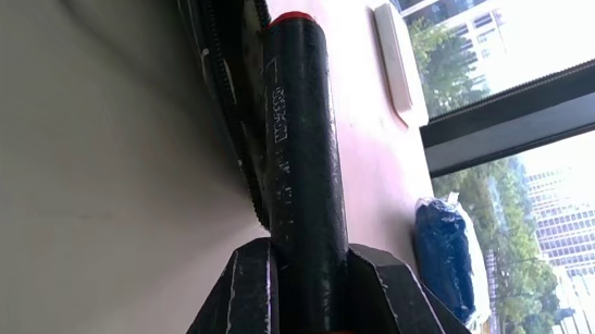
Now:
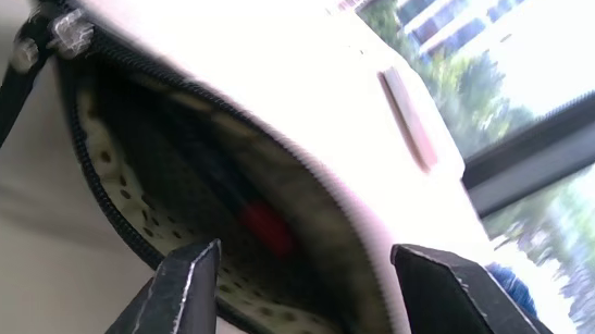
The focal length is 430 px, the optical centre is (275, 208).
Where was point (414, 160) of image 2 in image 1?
[386, 101]
